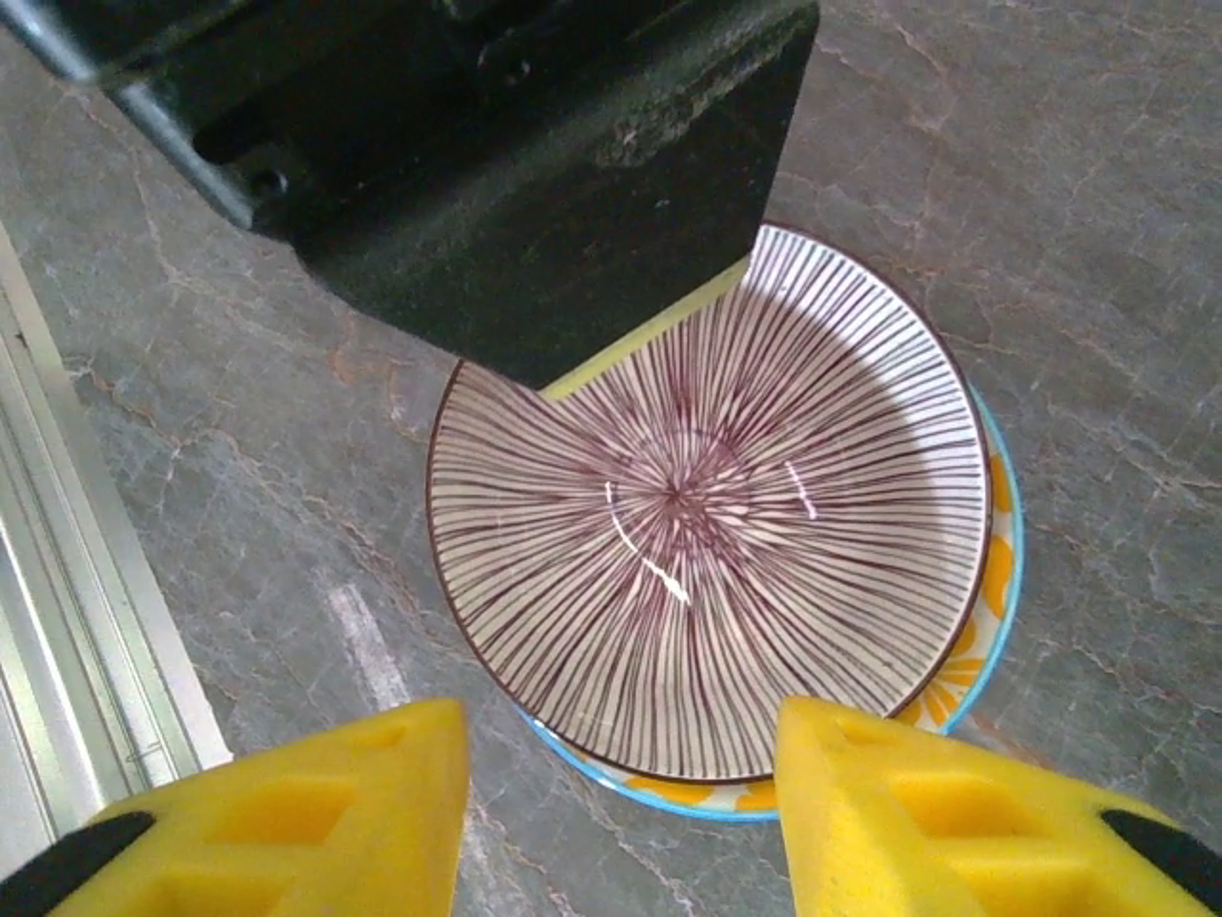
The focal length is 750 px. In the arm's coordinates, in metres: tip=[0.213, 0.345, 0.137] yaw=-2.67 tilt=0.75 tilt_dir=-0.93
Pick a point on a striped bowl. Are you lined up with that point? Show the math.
Striped bowl: pixel (707, 499)
Where the gripper would land if lowered straight down: (672, 706)
Offset right in the image ≈ 0.008 m
Offset up in the image ≈ 0.049 m
Image right, in the arm's axes = (cos(yaw), sin(yaw)) = (cos(-2.67), sin(-2.67)) = (-0.891, -0.454)
Image up, in the arm's axes = (-sin(yaw), cos(yaw)) = (0.454, -0.891)
Move = offset right × image right + offset up × image up = 0.008 × (-0.891, -0.454) + 0.049 × (0.454, -0.891) = (0.015, -0.047) m
Goal = tip + move = (0.213, 0.345) + (0.015, -0.047) = (0.228, 0.298) m
Length of the move = √(0.015² + (-0.047)²) = 0.049 m
Lined up (within 0.02 m)? 0.049 ≥ 0.02, so no
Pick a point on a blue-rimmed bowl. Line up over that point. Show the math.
Blue-rimmed bowl: pixel (984, 593)
Where the gripper would land if lowered straight down: (672, 706)
Offset right in the image ≈ 0.064 m
Offset up in the image ≈ 0.022 m
Image right, in the arm's axes = (cos(yaw), sin(yaw)) = (cos(-2.67), sin(-2.67)) = (-0.891, -0.454)
Image up, in the arm's axes = (-sin(yaw), cos(yaw)) = (0.454, -0.891)
Move = offset right × image right + offset up × image up = 0.064 × (-0.891, -0.454) + 0.022 × (0.454, -0.891) = (-0.047, -0.049) m
Goal = tip + move = (0.213, 0.345) + (-0.047, -0.049) = (0.166, 0.296) m
Length of the move = √((-0.047)² + (-0.049)²) = 0.068 m
Lined up to begin with (within 0.02 m)? 0.068 ≥ 0.02, so no
